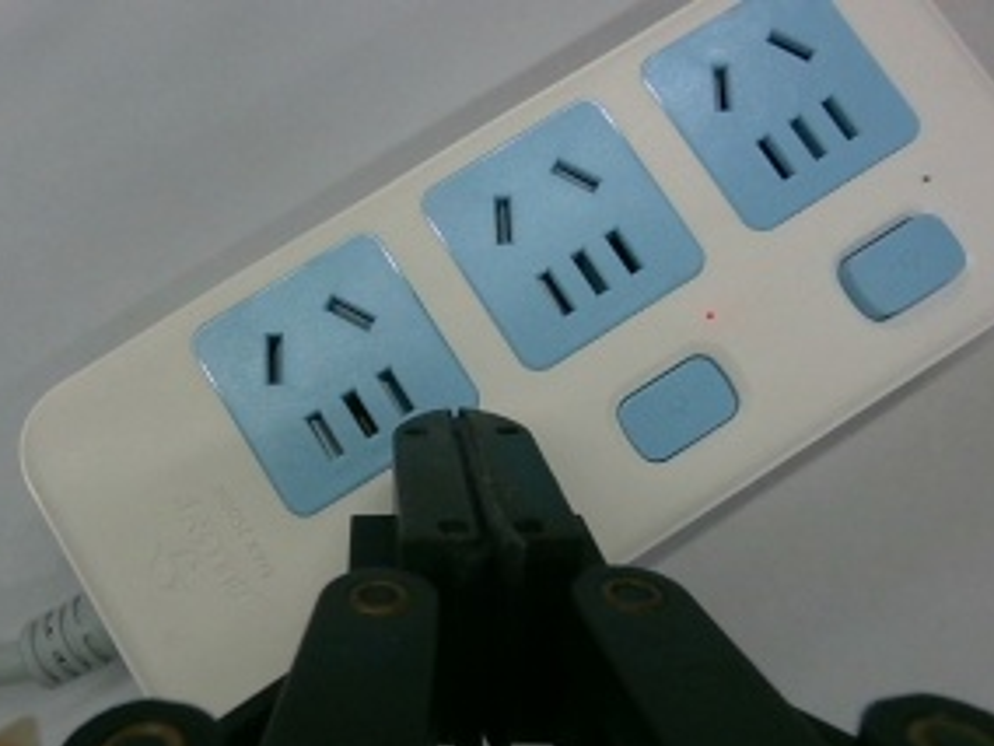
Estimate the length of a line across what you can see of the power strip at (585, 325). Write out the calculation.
Actual size ≈ 16.5 cm
Edges: (103, 614), (989, 84)
Size in the image = sqrt((989 - 103)^2 + (614 - 84)^2) = 1032 px
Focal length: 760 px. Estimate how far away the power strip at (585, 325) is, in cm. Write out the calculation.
Distance from the camera = focal length * actual size / size in the image = 760 * 16.5 / 1032 = 12.2 cm
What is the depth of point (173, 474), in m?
0.118
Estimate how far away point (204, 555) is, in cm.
11.7
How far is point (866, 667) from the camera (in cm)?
13.9
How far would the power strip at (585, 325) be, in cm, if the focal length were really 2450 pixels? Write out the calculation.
Distance from the camera = focal length * actual size / size in the image = 2450 * 16.5 / 1032 = 39.2 cm
